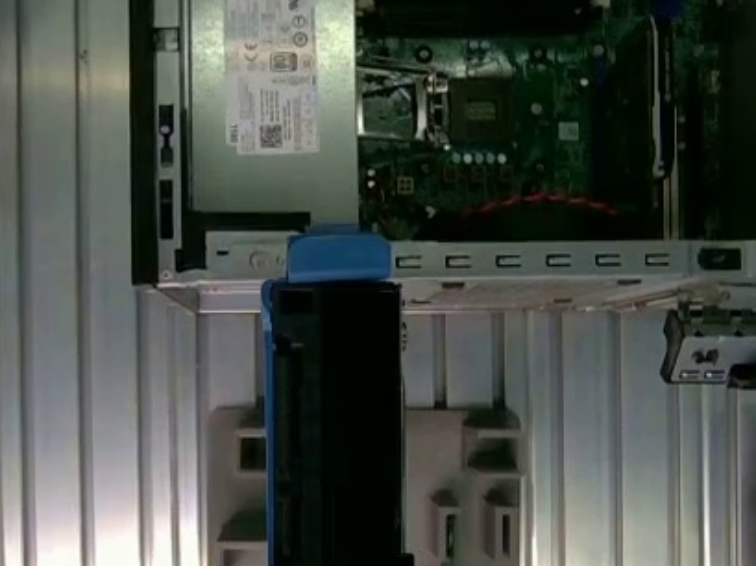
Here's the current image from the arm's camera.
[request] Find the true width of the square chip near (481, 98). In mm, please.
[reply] approx. 40 mm
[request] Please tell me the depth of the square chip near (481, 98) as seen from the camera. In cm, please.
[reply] approx. 47.0 cm
